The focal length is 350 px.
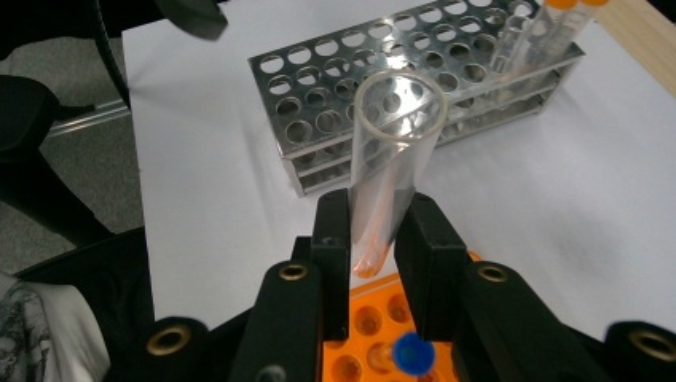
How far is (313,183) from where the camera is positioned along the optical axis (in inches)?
11.75

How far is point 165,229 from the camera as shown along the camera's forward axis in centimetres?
30.4

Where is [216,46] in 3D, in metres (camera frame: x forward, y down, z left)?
(0.394, -0.165, 0.139)

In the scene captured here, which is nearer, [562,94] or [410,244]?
[410,244]

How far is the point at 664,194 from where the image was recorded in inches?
11.26

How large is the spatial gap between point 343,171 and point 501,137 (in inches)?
5.96

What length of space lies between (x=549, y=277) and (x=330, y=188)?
188mm

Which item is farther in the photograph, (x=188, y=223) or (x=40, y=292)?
(x=40, y=292)

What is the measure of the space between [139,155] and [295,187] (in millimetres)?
169

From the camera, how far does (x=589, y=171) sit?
300 mm

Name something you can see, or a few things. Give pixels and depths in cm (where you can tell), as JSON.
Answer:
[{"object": "clear uncapped tube", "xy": [391, 159]}, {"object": "metal rack", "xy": [461, 102], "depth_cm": 28.3}]

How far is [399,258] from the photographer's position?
0.098 metres

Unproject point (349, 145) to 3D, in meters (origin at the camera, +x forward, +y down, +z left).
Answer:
(0.277, -0.036, -0.010)

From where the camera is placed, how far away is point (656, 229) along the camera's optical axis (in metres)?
0.274

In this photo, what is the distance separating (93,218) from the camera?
20.53 inches

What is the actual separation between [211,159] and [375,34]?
18.8 cm

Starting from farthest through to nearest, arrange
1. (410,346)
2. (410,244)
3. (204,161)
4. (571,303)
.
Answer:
(204,161) → (571,303) → (410,346) → (410,244)

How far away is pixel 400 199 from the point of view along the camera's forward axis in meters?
0.076
